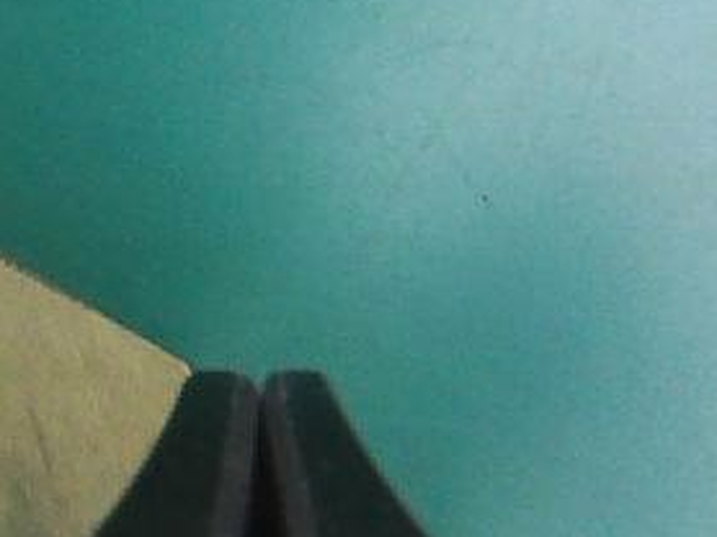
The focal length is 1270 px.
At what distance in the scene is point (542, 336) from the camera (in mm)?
278

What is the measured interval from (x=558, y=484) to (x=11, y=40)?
157 millimetres

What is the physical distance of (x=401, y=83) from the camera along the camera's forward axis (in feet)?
0.914

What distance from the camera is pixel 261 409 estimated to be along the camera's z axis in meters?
0.111

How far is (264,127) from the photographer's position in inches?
11.19

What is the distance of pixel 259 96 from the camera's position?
0.931 feet

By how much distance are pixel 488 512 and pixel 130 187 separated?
106 millimetres

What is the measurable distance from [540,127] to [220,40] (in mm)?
74

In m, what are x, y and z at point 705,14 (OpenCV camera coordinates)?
(0.071, -0.053, 0.268)

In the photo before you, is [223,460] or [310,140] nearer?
[223,460]

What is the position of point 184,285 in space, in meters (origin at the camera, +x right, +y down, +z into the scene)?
(-0.039, 0.004, 0.289)

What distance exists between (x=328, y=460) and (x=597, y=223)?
0.596 feet

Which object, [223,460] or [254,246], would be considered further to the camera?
[254,246]

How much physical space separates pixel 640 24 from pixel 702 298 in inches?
2.28

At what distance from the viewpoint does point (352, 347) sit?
28.4 centimetres

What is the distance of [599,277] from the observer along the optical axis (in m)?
0.275

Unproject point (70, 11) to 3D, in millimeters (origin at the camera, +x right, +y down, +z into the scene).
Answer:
(-67, -60, 288)

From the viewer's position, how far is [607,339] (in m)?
0.276

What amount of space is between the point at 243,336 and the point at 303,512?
0.639 ft

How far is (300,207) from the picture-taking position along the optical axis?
284 mm
